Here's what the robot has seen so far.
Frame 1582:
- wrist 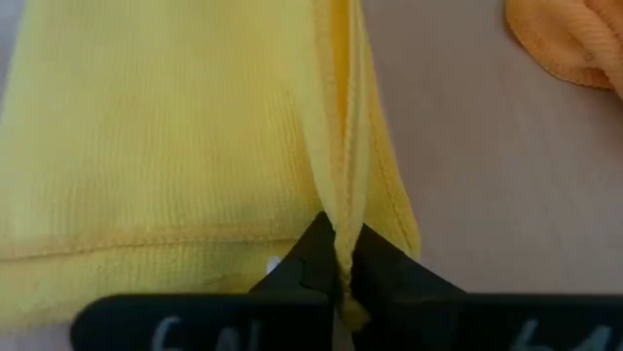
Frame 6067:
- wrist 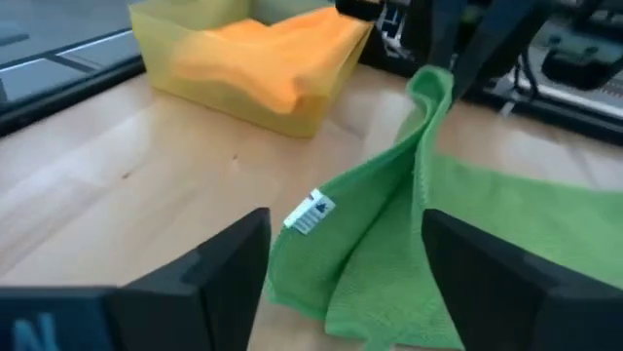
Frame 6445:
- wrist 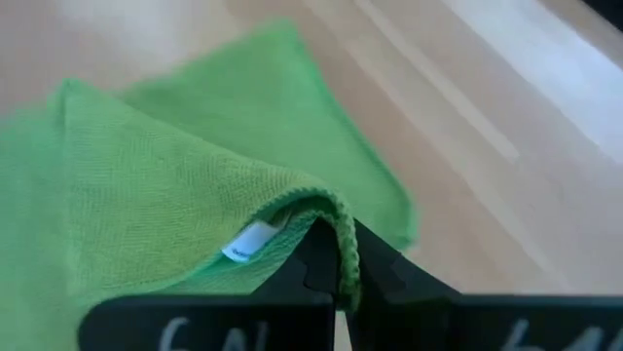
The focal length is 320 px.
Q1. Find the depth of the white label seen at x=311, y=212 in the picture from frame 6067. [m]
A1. Approximately 0.143 m.

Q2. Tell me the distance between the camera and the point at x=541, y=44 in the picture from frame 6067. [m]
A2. 0.196 m from the camera.

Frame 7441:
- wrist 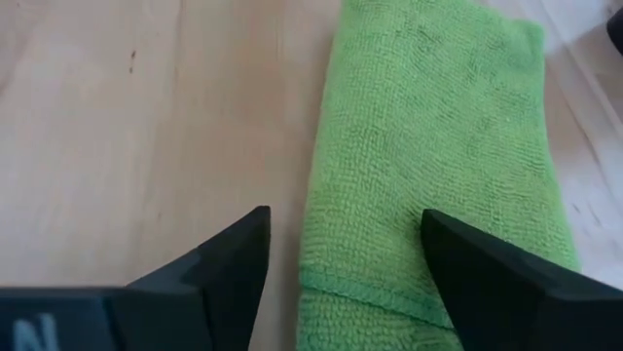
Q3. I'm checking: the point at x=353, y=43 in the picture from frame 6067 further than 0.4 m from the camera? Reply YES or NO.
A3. NO.

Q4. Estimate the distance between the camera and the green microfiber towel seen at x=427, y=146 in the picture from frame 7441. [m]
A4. It's about 0.123 m away.

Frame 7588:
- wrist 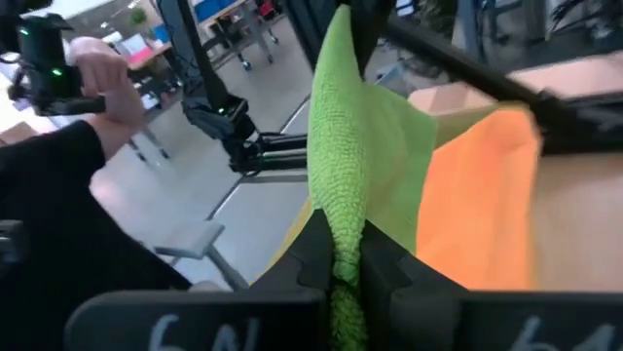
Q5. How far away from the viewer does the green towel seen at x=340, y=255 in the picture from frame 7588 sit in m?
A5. 0.082 m.

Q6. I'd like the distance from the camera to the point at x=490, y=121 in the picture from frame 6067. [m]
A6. Looks like 0.418 m.

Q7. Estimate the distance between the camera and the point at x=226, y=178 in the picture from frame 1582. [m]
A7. I'd say 0.109 m.

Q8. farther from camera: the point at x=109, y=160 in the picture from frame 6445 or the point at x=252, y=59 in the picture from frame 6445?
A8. The point at x=252, y=59 in the picture from frame 6445 is farther.

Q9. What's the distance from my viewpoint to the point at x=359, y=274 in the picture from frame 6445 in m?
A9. That's 0.073 m.

